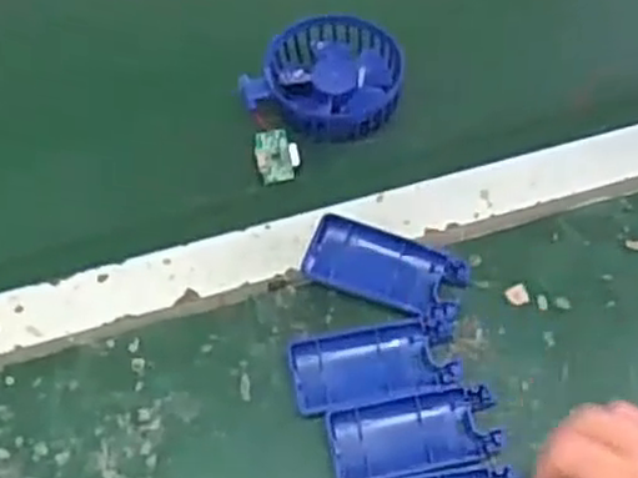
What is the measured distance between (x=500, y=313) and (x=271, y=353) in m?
0.14

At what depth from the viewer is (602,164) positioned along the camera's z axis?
0.57 meters

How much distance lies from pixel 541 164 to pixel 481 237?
0.07 m

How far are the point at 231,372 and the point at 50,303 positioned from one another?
11.4 cm

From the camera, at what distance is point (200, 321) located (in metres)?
0.52

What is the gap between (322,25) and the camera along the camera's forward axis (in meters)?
0.63

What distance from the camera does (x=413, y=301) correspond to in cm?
51.2

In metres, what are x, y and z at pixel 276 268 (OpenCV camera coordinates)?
(-0.024, 0.019, 0.534)

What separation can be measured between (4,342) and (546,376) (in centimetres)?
31.0

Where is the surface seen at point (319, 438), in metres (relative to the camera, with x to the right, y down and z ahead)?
(0.000, 0.111, 0.481)

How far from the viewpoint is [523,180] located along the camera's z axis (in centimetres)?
56.2

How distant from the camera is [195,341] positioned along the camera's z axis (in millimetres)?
513

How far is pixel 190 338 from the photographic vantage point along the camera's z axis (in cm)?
51.4

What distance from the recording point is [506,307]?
0.52 meters

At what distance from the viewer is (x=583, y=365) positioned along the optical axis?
0.50 m

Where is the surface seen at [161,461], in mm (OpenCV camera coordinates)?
(-85, 121, 479)

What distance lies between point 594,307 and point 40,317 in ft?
1.07

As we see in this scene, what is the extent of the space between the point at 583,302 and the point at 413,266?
10.6 centimetres
